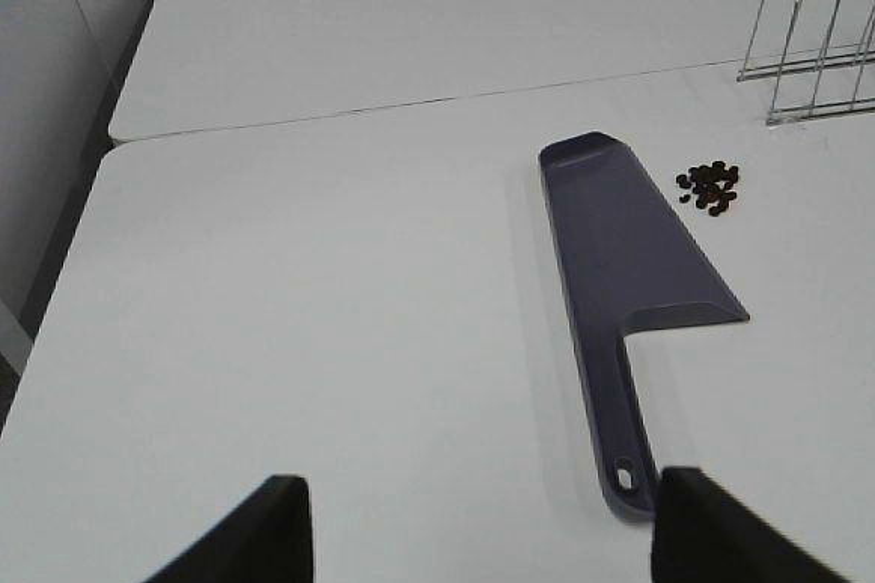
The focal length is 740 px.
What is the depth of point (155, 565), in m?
0.394
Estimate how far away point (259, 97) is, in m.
0.706
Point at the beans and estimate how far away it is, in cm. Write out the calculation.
Pixel: (711, 184)
Endpoints: (681, 189), (732, 189)
Size in pixels = 732 - 681 = 51 px
Actual size ≈ 3.8 cm
Depth = focal length · actual size / size in pixels = 740 · 3.8 / 51 = 55.1 cm
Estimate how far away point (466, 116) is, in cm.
65.8
